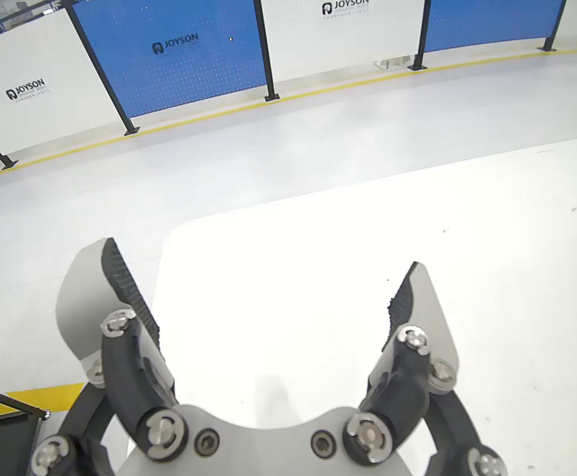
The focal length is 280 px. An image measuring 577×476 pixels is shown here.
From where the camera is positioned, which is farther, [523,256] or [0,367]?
[0,367]

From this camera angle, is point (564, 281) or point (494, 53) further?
point (494, 53)

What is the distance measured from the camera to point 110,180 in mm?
1925

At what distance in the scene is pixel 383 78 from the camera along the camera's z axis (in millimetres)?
2581

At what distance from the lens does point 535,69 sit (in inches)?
92.99

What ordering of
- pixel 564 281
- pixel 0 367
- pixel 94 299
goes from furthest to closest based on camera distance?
pixel 0 367
pixel 564 281
pixel 94 299

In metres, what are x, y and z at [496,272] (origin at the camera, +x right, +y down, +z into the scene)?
(0.231, 0.038, 0.315)

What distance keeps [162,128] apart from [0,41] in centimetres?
126.9

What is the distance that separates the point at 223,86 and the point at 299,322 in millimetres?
2523

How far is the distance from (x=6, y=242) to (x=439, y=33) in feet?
12.188

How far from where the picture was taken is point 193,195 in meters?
1.688

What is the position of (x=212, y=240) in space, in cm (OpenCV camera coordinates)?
(-11.4, 0.3, 40.3)

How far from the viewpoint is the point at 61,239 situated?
1.551 metres

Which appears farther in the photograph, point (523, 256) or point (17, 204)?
point (17, 204)

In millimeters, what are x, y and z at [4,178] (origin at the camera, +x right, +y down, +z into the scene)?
(-2545, -547, 2161)

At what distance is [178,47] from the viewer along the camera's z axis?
2.065 meters

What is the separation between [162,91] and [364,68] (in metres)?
1.784

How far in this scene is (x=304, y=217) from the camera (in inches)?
16.24

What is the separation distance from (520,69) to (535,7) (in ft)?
1.923

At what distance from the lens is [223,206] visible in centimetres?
158.4

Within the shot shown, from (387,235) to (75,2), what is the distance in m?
2.669

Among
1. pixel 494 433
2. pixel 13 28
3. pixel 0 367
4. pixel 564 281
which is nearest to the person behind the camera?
pixel 494 433

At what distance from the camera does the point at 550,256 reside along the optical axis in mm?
319
